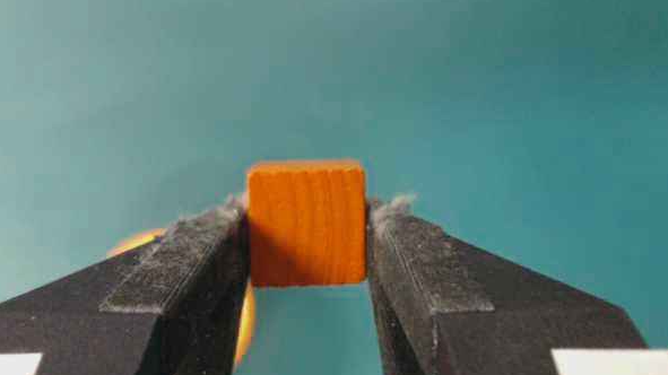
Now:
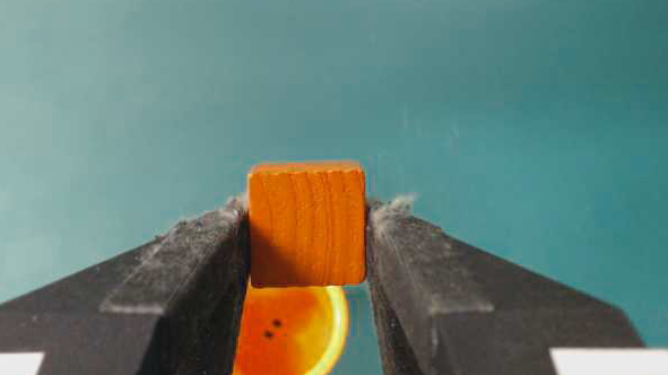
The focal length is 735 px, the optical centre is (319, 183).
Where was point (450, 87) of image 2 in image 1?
[358, 80]
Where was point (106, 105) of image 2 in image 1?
[14, 120]
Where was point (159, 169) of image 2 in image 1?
[70, 181]
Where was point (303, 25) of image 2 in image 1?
[209, 28]
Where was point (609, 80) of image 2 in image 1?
[516, 64]
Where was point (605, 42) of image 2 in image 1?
[510, 26]
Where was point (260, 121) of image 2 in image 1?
[170, 126]
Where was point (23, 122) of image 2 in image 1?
out of view
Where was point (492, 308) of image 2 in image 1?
on the gripper
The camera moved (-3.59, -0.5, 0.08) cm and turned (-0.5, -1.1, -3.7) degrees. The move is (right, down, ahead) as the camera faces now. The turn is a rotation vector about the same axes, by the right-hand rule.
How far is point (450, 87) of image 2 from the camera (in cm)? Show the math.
In image 1: (358, 80)
Lens distortion: small
Without the rotation = (358, 80) rotated by (0.5, 1.1, 3.7) degrees = (379, 77)
Shift in x = 379 - 450 = -71 px
Pixels from centre = 379 - 319 = 60 px
Depth = (focal length * move right - pixels from centre * move ahead) / shift = (735 * (-3.59) - 60 * 0.08) / (-71) = (-2638.65 - 4.8) / (-71) = -2643.45 / (-71) = 37.2 cm
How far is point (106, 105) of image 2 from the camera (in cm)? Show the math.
In image 1: (14, 120)
Lens distortion: small
Without the rotation = (14, 120) rotated by (0.5, 1.1, 3.7) degrees = (35, 95)
Shift in x = 35 - 106 = -71 px
Pixels from centre = 35 - 319 = -284 px
Depth = (focal length * move right - pixels from centre * move ahead) / shift = (735 * (-3.59) - (-284) * 0.08) / (-71) = (-2638.65 - (-22.72)) / (-71) = -2615.93 / (-71) = 36.8 cm
